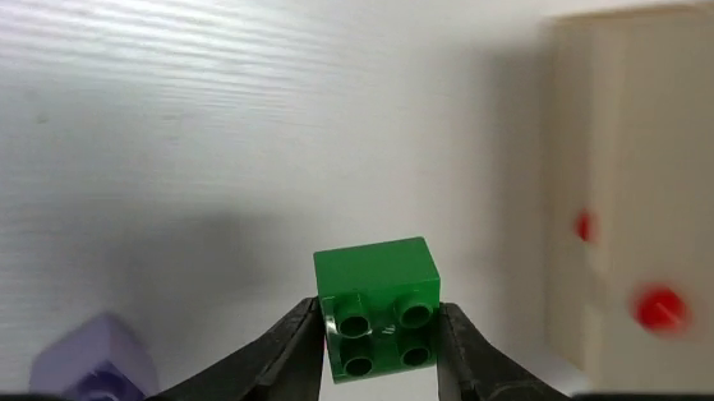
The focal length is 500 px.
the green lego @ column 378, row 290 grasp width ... 3cm
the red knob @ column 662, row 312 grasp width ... 2cm
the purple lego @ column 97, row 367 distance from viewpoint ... 17cm
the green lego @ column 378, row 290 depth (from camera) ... 12cm
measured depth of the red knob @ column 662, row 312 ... 20cm
